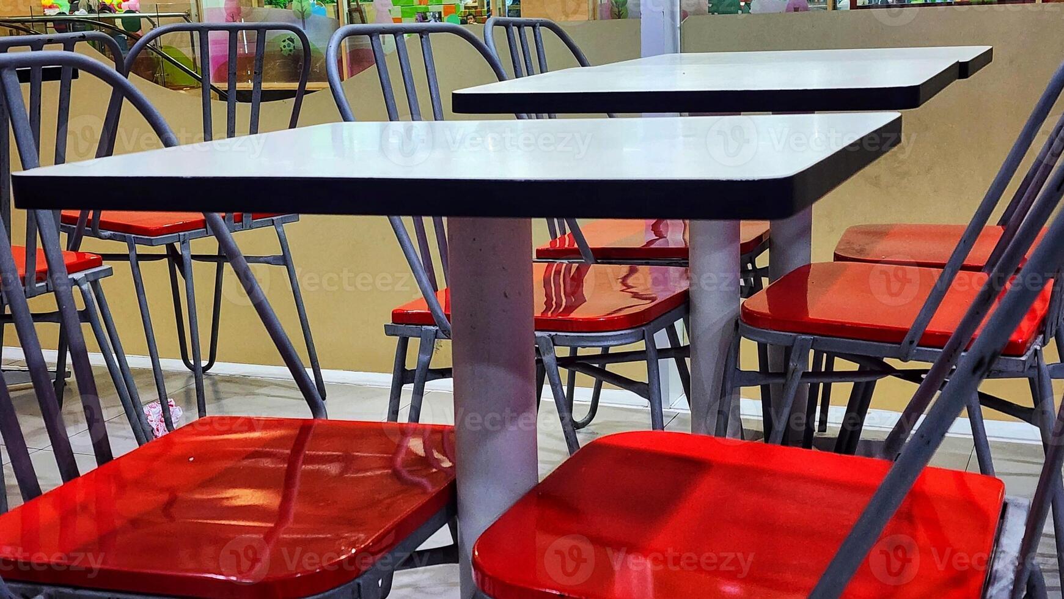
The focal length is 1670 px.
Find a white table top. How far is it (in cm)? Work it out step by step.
Pixel: (492, 170)
Edge pixels: (14, 183), (895, 139)
Size in the image = sqrt((895 - 14)^2 + (183 - 139)^2) = 882 px
Actual size ≈ 75.2 cm
Depth = focal length * actual size / size in the image = 1670 * 75.2 / 882 = 142.4 cm
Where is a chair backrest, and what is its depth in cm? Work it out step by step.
Pixel: (413, 102)
Edge pixels: (396, 24), (445, 334)
Size in the image = sqrt((445 - 396)^2 + (334 - 24)^2) = 314 px
Actual size ≈ 41.3 cm
Depth = focal length * actual size / size in the image = 1670 * 41.3 / 314 = 219.7 cm
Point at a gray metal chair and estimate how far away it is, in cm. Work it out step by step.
Pixel: (549, 275)
Edge pixels: (332, 36), (651, 426)
Size in the image = sqrt((651 - 332)^2 + (426 - 36)^2) = 504 px
Actual size ≈ 69.5 cm
Depth = focal length * actual size / size in the image = 1670 * 69.5 / 504 = 230.3 cm
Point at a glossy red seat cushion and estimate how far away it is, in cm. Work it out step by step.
Pixel: (876, 304)
Edge pixels: (746, 300), (1046, 313)
Size in the image = sqrt((1046 - 746)^2 + (313 - 300)^2) = 300 px
Actual size ≈ 38.6 cm
Depth = focal length * actual size / size in the image = 1670 * 38.6 / 300 = 214.9 cm
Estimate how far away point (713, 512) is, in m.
1.53
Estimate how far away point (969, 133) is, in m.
3.02
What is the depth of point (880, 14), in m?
3.01
